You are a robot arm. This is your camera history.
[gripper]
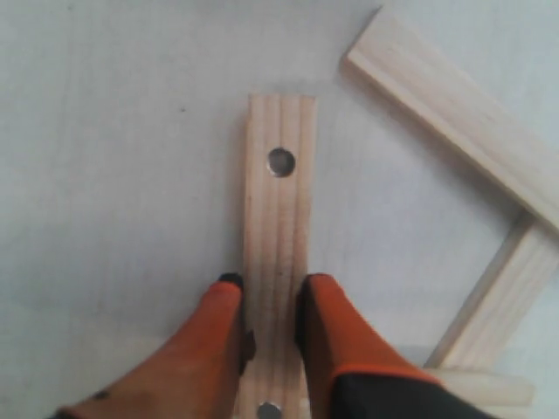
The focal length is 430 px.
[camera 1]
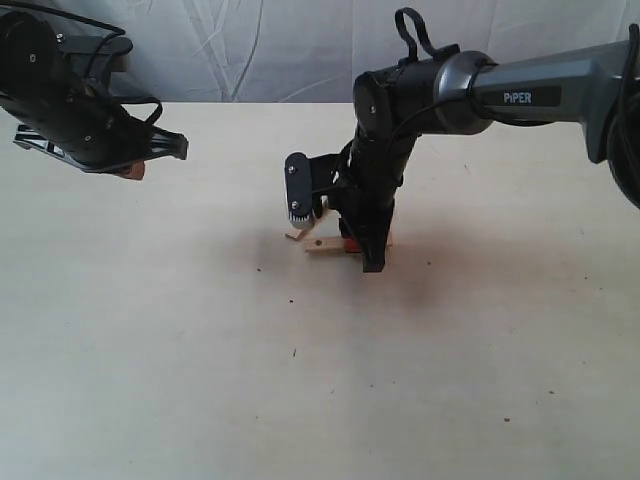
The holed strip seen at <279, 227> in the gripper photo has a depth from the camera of 11cm.
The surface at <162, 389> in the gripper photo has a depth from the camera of 6cm.
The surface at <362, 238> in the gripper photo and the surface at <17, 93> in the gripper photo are 11cm apart.
